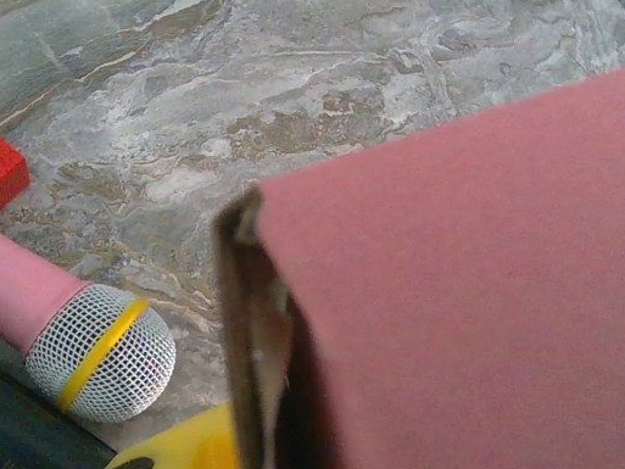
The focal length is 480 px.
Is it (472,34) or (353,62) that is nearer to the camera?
(353,62)

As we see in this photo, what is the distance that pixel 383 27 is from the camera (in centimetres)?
35.0

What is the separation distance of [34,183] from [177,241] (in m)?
0.07

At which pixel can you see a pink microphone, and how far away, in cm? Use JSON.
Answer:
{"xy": [104, 351], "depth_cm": 17.2}

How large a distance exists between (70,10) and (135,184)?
103 millimetres

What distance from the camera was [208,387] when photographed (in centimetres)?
23.4

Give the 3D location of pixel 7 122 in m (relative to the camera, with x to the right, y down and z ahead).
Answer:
(-0.146, -0.054, 0.224)

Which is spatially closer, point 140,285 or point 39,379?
point 39,379

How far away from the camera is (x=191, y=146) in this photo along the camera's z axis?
26.2 centimetres

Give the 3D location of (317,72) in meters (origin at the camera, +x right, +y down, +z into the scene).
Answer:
(0.003, -0.106, 0.312)

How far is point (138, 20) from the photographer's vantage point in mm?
266

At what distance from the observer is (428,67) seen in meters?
0.36

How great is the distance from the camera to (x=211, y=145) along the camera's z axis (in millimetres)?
267

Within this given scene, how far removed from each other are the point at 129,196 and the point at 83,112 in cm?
5.0

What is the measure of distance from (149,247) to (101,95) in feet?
0.28

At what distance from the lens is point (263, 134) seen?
0.28 meters

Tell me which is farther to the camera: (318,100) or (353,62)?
(353,62)

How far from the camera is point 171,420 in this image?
223mm
